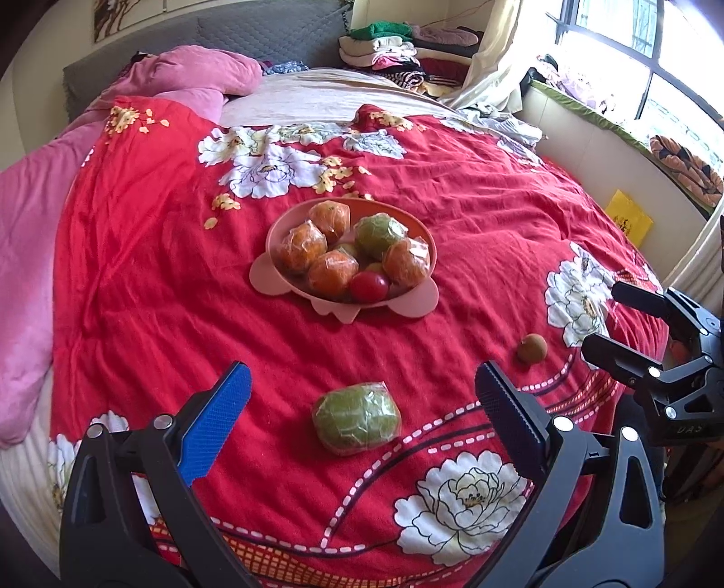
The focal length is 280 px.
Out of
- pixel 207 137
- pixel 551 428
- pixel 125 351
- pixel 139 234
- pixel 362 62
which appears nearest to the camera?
pixel 551 428

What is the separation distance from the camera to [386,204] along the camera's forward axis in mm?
313

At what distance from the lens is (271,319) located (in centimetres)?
20.8

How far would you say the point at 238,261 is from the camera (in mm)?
235

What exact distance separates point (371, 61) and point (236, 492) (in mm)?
1867

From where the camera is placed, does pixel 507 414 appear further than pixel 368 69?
No

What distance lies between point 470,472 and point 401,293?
5.82 inches

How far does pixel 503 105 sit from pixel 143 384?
2113 millimetres

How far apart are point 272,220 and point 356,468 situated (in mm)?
243

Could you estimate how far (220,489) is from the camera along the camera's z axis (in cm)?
12.2

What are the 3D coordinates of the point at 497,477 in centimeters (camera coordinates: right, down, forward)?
(9.4, 13.1, 14.5)

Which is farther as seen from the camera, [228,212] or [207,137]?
[207,137]

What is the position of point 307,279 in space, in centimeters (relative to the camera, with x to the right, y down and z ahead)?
(-4.4, -0.8, 22.5)

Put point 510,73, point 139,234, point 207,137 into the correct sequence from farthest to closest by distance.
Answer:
point 510,73
point 207,137
point 139,234

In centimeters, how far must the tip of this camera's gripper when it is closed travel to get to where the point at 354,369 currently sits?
6.6

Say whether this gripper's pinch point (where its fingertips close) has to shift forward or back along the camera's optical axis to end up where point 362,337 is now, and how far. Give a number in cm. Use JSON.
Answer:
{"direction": "forward", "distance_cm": 7.7}

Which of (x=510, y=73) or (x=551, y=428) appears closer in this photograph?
(x=551, y=428)

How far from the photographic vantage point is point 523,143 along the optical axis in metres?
1.186

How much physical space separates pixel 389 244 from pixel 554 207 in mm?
307

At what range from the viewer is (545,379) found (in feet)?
0.627

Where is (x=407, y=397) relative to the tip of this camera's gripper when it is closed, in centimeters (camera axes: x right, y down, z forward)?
(3.2, 4.1, 5.4)

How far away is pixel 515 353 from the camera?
0.679 ft

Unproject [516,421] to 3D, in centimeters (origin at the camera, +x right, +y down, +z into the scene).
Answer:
(4.9, 4.2, 7.1)

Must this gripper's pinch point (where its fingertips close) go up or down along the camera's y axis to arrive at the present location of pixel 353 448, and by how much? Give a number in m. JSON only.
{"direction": "down", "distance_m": 0.058}

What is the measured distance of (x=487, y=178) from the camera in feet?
1.207

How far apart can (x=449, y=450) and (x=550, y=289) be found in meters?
0.193

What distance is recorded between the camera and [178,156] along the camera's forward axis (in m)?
0.317
